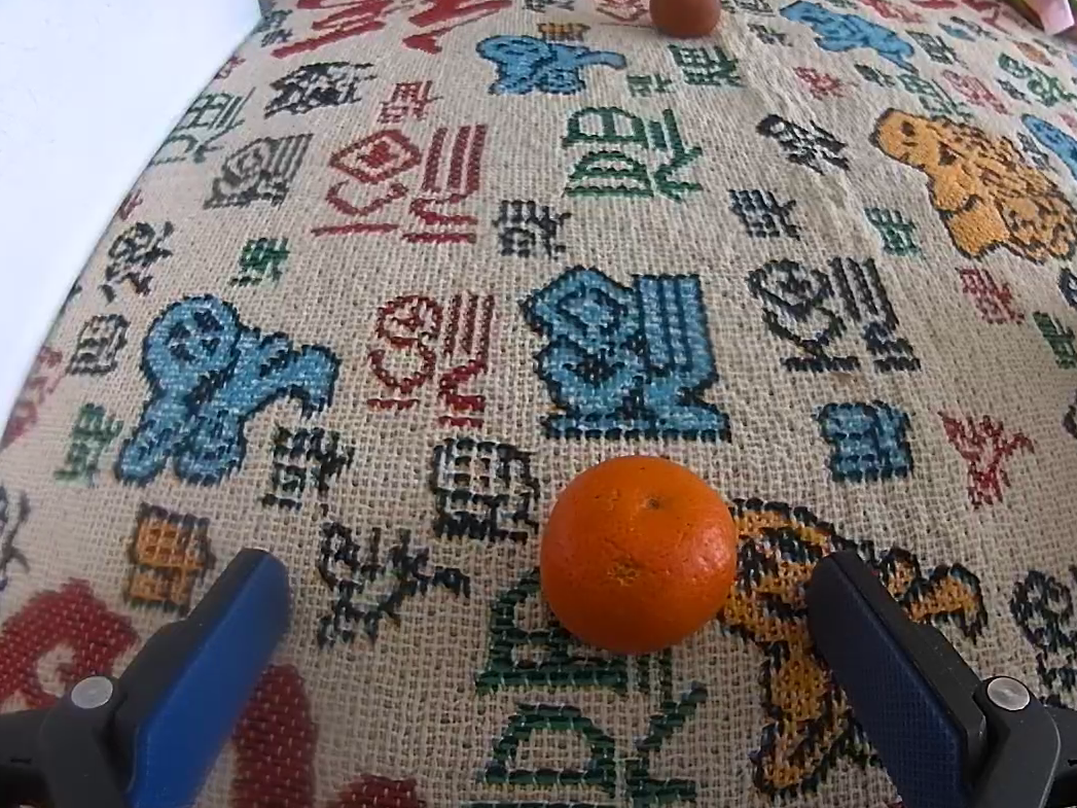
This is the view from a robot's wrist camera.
Measured across, the orange @ (638, 553) comes to 31 millimetres.
The depth at the orange @ (638, 553) is 91 millimetres.
